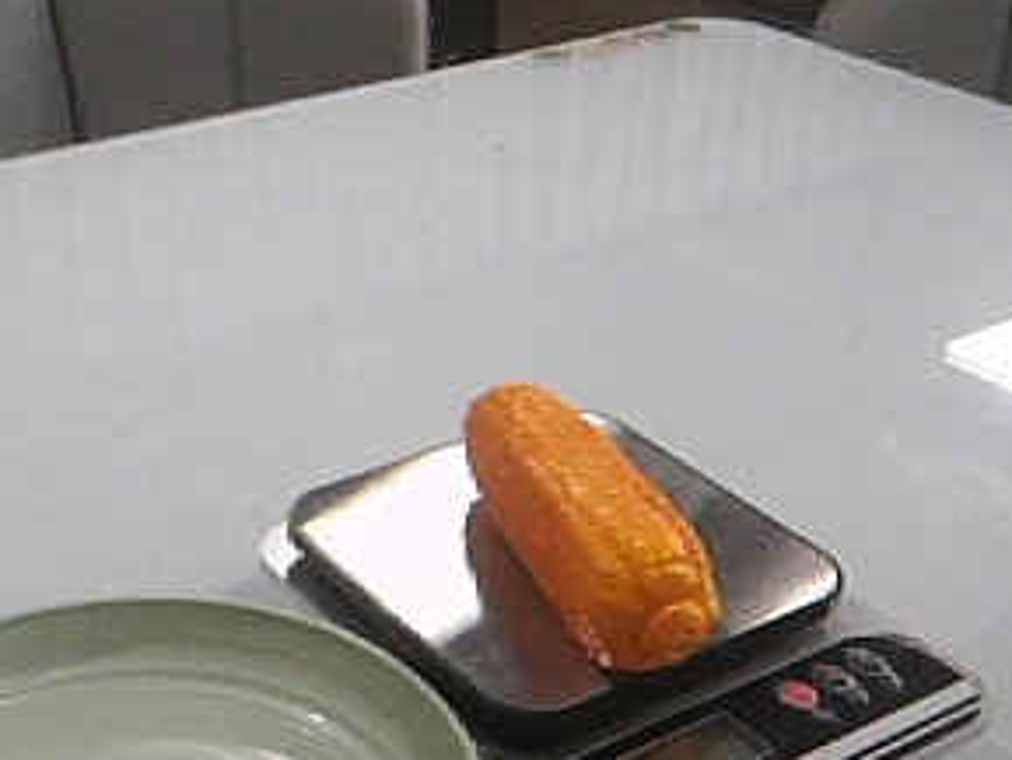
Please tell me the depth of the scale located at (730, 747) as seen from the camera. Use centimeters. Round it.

Around 48 centimeters.

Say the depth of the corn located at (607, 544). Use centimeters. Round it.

Around 48 centimeters.

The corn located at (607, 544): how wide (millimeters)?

Around 44 millimeters.

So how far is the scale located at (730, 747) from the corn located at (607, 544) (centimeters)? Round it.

Around 7 centimeters.

